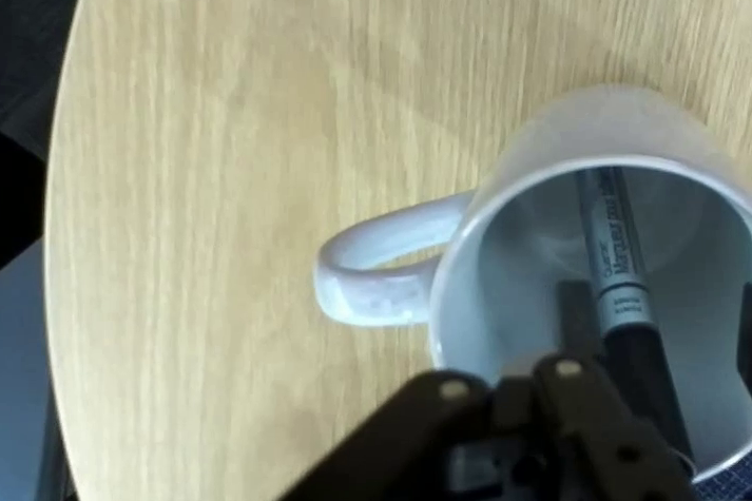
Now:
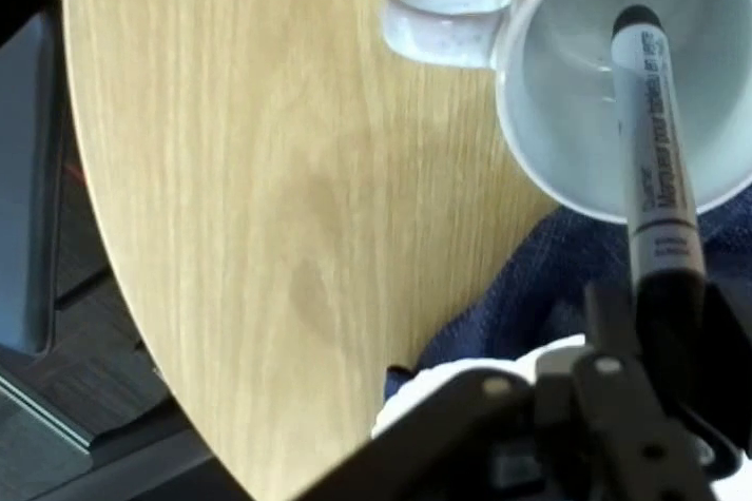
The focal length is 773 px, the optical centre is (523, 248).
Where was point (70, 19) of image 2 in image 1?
[50, 248]
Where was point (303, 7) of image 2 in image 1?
[286, 236]
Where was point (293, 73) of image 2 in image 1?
[276, 302]
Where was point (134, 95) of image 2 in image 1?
[111, 325]
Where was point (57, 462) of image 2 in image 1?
out of view
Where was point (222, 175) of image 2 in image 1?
[199, 408]
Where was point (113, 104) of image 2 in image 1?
[89, 334]
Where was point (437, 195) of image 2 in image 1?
hidden
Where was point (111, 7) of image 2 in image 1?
[91, 238]
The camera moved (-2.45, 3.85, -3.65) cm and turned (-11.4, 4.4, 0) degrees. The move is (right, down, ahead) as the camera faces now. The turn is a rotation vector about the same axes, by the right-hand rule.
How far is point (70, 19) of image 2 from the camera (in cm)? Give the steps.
In image 1: (50, 248)
Lens distortion: small
With the camera's turn undone = (50, 248) rotated by (11.4, -4.4, 0) degrees = (-47, 88)
Parallax in x = -47 - 70 = -117 px
Pixels from centre = -47 - 523 = -570 px
Depth = (focal length * move right - pixels from centre * move ahead) / parallax = (773 * (-2.45) - (-570) * (-3.65)) / (-117) = (-1893.85 - 2080.5) / (-117) = -3974.35 / (-117) = 34.0 cm
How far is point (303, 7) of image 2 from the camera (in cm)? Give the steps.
In image 1: (286, 236)
Lens distortion: small
With the camera's turn undone = (286, 236) rotated by (11.4, -4.4, 0) degrees = (213, 77)
Parallax in x = 213 - 303 = -90 px
Pixels from centre = 213 - 523 = -310 px
Depth = (focal length * move right - pixels from centre * move ahead) / parallax = (773 * (-2.45) - (-310) * (-3.65)) / (-90) = (-1893.85 - 1131.5) / (-90) = -3025.35 / (-90) = 33.6 cm
